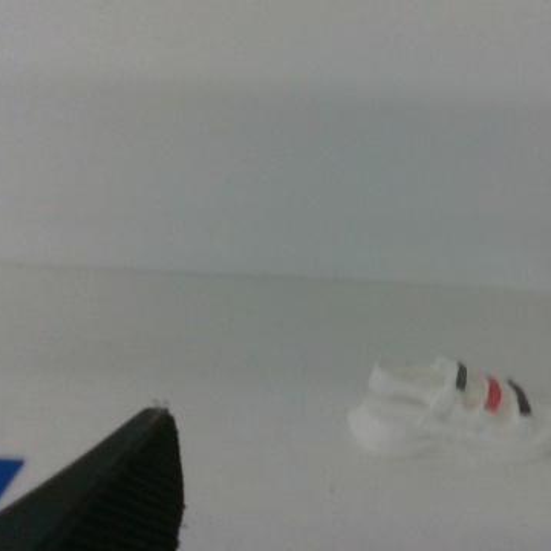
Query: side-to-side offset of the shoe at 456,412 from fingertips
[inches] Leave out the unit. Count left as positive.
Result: -2.1
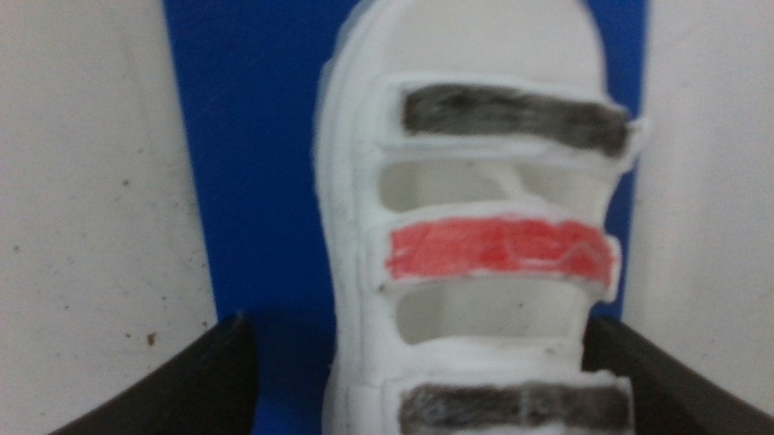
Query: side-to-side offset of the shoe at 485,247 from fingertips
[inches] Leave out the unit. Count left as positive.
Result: -0.4
